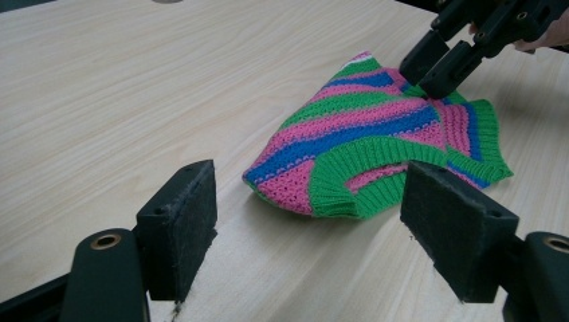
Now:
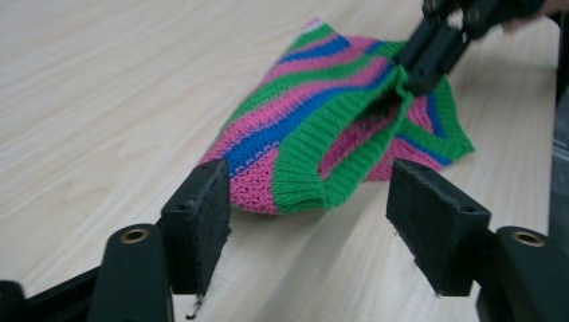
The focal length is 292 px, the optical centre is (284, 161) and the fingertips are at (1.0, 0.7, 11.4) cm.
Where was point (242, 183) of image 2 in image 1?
[281, 182]
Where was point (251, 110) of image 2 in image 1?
[295, 123]
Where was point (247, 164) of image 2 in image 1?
[288, 167]
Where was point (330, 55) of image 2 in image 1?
[375, 86]
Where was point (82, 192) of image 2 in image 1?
[149, 186]
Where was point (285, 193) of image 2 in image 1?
[320, 196]
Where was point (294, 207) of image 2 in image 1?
[327, 209]
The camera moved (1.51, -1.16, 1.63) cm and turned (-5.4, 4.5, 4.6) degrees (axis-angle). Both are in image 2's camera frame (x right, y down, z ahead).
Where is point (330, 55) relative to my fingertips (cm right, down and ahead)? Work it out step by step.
Match in image 1: (375, 86)
Lens distortion: small
Corrected for the turn = (375, 86) rotated by (5.4, -4.5, -4.6) degrees = (345, 51)
Parallax in x = 345 - 330 = 15 px
Pixels from centre = 345 - 284 = 61 px
Depth = (focal length * move right - pixels from centre * move ahead) / parallax = (292 * 1.51 - 61 * 1.63) / 15 = (440.92 - 99.43) / 15 = 341.49 / 15 = 22.8 cm
Right of the camera = (x - centre x) * depth / focal length = (330 - 284) * 22.8 / 292 = 3.6 cm
Down from the camera = (y - centre y) * depth / focal length = (55 - 161) * 22.8 / 292 = -8.3 cm
Offset = (right, down, depth) - fingertips = (3.6, -8.3, 22.8) - (1.0, 0.7, 11.4) = (2.6, -9.0, 11.4) cm
Is that point where the fingertips would close? no
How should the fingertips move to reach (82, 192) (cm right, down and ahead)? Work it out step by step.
Match in image 1: (149, 186)
Lens distortion: small
Corrected for the turn = (149, 186) rotated by (5.4, -4.5, -4.6) degrees = (122, 171)
Parallax in x = 122 - 82 = 40 px
Pixels from centre = 122 - 284 = -162 px
Depth = (focal length * move right - pixels from centre * move ahead) / parallax = (292 * 1.51 - (-162) * 1.63) / 40 = (440.92 - (-264.06)) / 40 = 704.98 / 40 = 17.6 cm
Right of the camera = (x - centre x) * depth / focal length = (82 - 284) * 17.6 / 292 = -12.2 cm
Down from the camera = (y - centre y) * depth / focal length = (192 - 161) * 17.6 / 292 = 1.9 cm
Offset = (right, down, depth) - fingertips = (-12.2, 1.9, 17.6) - (1.0, 0.7, 11.4) = (-13.2, 1.2, 6.2) cm
Is that point where the fingertips would close? no
